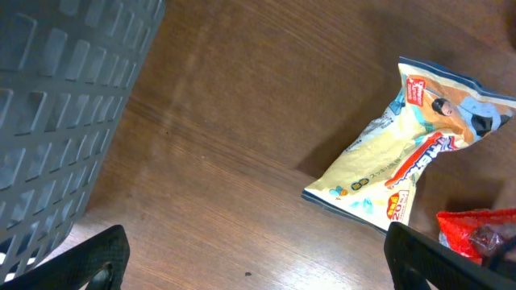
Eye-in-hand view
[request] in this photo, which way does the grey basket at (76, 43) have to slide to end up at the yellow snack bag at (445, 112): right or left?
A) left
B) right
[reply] B)
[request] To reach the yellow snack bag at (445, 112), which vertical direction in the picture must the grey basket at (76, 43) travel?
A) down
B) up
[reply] A)
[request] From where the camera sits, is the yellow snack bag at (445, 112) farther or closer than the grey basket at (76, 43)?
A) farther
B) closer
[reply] A)
